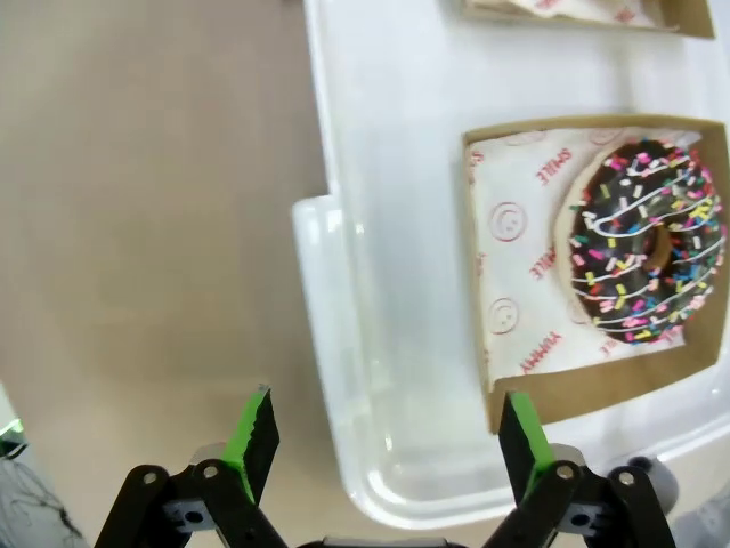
Q1. Can you tell how far point [656, 43] is from the camera?
A1. I'd say 5.9 inches.

Q2. Kindly provide the distance between point [521, 303] and point [61, 187].
A2. Somewhere around 9.9 inches.

Q3. Q: distance between point [308, 85] and point [656, 43]?
A3. Approximately 7.2 inches.

Q4. How far is point [446, 368] from where the picture was taken?
A4. 7.7 inches or so.

Q5. What's the camera's distance to point [521, 303]?
A5. I'd estimate 7.3 inches.

Q6. How far away does point [61, 187] sit from the point where this was shot?
A6. Roughly 7.1 inches from the viewpoint.

